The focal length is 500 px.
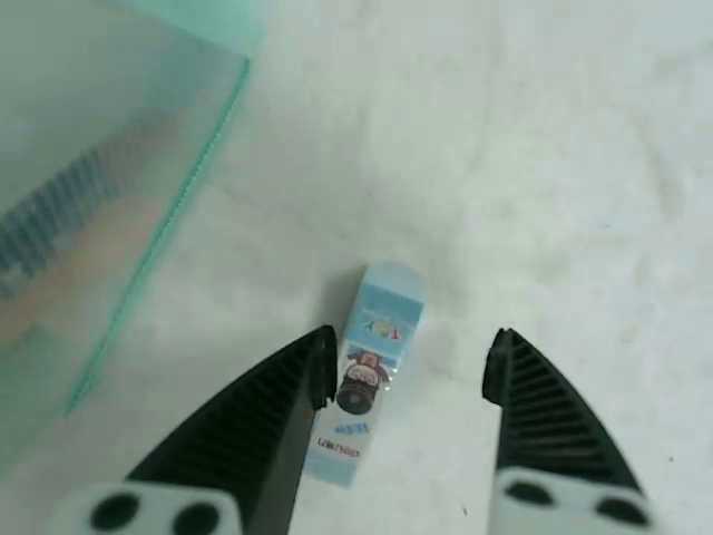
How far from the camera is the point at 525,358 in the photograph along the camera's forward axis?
0.373 feet

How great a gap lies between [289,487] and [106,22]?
12.5cm

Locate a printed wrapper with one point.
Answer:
(368, 375)

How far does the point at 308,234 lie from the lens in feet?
0.483

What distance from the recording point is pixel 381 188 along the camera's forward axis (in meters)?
0.142

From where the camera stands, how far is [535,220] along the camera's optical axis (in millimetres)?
142

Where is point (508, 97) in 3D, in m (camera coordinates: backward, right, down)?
(-0.133, 0.037, -0.045)

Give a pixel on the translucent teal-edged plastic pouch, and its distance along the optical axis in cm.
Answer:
(101, 146), 14.0 cm

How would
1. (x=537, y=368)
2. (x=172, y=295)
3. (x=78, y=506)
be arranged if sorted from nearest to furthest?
(x=78, y=506)
(x=537, y=368)
(x=172, y=295)

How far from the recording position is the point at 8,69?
136mm

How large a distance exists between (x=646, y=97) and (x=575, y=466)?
99 millimetres

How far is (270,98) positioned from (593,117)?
0.086m

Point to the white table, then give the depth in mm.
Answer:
(557, 134), 135 mm

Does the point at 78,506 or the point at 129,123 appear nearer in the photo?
the point at 78,506

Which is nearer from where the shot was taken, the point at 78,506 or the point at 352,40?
the point at 78,506

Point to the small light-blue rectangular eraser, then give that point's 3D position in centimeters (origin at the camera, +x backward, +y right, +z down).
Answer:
(379,319), at (-13.4, 0.3, 1.4)

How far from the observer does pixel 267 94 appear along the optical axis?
0.446 feet

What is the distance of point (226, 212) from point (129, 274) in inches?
1.45

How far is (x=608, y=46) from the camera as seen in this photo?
0.420 feet

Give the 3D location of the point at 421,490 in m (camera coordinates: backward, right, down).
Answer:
(-0.170, 0.018, 0.075)

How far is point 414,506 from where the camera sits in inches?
6.76
